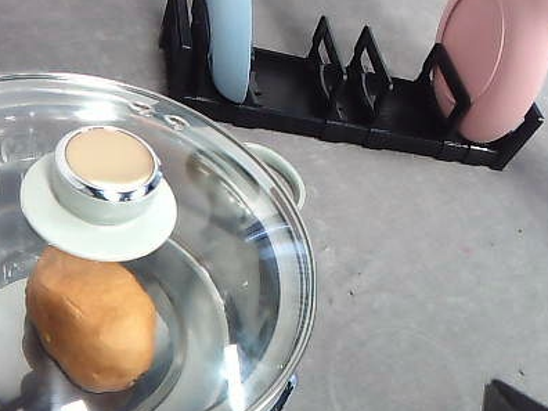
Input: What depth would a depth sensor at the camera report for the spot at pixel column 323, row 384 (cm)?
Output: 47.5 cm.
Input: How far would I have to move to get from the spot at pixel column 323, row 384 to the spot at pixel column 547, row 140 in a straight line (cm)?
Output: 55.0 cm.
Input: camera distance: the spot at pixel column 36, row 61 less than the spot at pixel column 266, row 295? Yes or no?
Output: No.
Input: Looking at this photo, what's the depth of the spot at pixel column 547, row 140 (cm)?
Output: 85.5 cm.
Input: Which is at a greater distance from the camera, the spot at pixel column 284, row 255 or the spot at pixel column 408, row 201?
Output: The spot at pixel column 408, row 201.
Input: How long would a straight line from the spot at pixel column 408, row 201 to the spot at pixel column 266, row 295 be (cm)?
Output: 33.0 cm.
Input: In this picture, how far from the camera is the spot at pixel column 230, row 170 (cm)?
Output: 40.1 cm.
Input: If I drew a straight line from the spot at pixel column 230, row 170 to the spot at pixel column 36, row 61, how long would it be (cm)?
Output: 31.4 cm.
